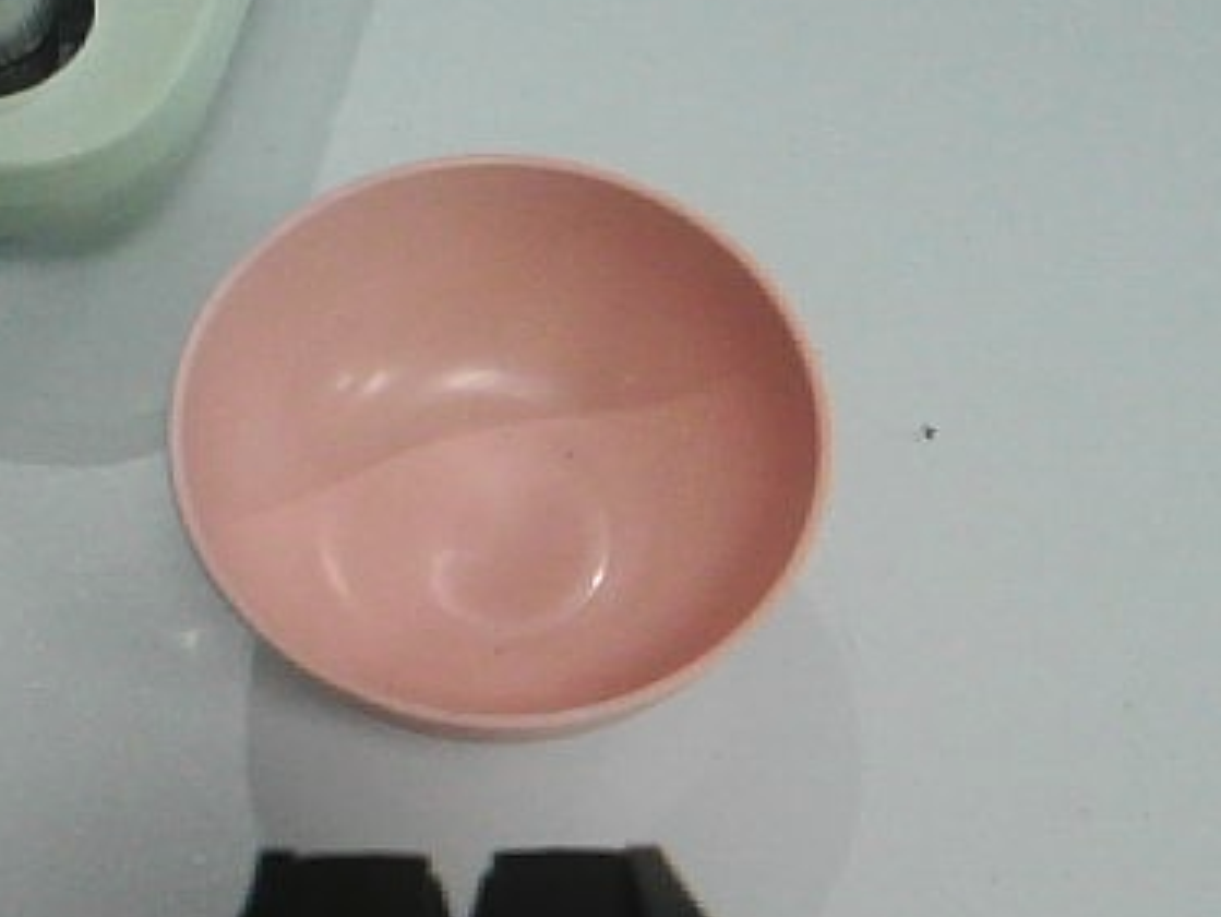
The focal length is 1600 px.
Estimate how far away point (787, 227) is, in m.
0.407
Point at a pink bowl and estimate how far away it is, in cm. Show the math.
Pixel: (502, 414)
Opposite edges: (286, 655), (709, 231)
Span in pixels = sqrt((709 - 286)^2 + (655 - 231)^2) = 599 px
Actual span ≈ 12.8 cm
Depth = focal length * actual span / span in pixels = 1600 * 12.8 / 599 = 34.2 cm
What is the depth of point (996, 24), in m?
0.438
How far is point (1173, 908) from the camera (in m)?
0.329
